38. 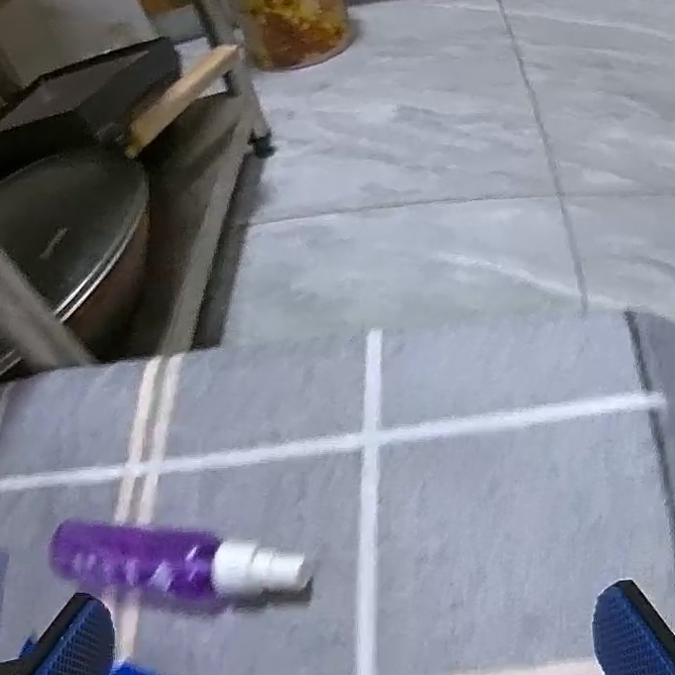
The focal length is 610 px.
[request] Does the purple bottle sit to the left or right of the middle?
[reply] left
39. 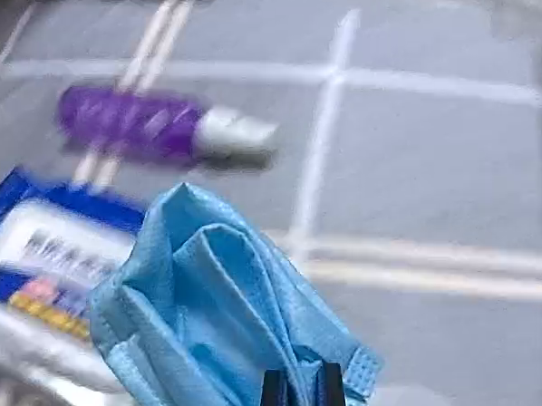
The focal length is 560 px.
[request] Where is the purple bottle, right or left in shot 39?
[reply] left
